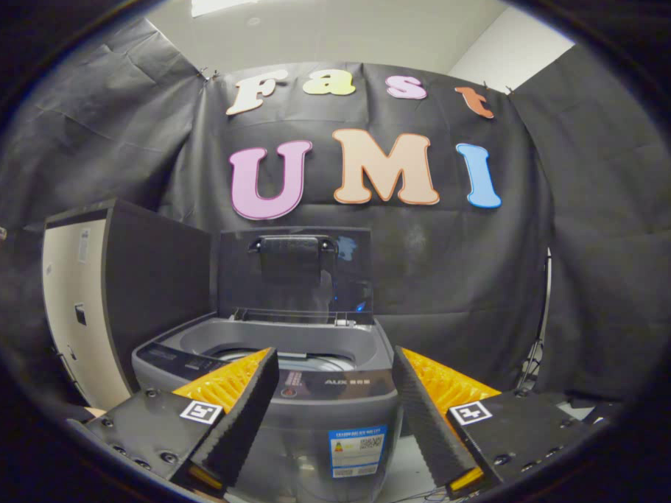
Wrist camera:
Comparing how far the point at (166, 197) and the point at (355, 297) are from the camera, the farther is the point at (166, 197).
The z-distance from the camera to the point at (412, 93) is 745 millimeters.
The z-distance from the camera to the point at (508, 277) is 648 millimeters.
